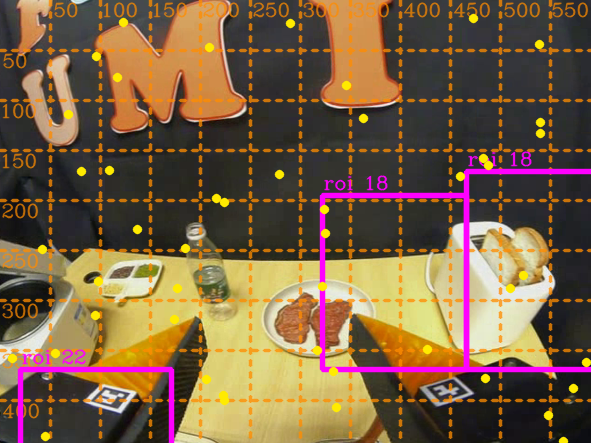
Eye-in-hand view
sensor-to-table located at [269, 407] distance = 35.3 cm
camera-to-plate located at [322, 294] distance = 56.2 cm
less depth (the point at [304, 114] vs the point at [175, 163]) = The point at [304, 114]
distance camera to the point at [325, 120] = 56.5 cm
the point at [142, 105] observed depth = 57.7 cm
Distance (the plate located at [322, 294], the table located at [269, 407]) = 26.8 cm
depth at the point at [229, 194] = 67.9 cm
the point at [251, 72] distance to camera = 52.2 cm
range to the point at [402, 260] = 65.2 cm
